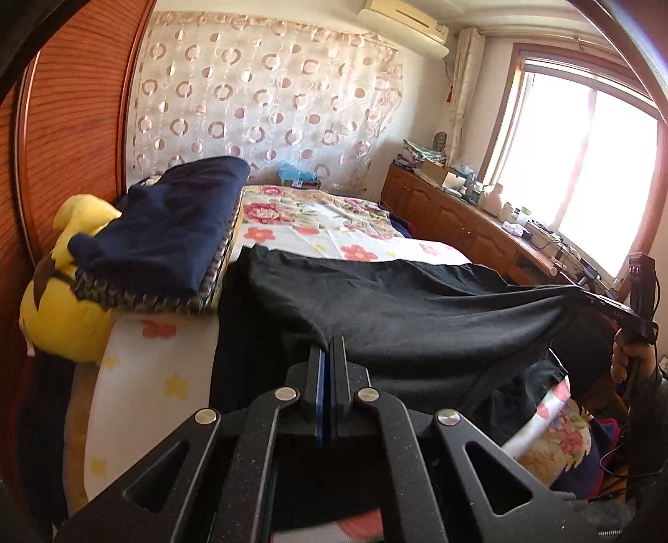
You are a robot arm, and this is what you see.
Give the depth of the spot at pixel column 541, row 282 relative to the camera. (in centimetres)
roughly 101.6 centimetres
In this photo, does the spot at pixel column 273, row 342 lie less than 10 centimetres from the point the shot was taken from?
no
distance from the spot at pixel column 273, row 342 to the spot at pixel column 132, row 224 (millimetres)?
roughly 215 millimetres
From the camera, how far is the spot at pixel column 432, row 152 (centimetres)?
roughly 195.9 centimetres
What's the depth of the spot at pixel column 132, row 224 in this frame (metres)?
roughly 0.234 metres
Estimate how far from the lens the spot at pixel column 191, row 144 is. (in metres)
roughly 1.597 metres
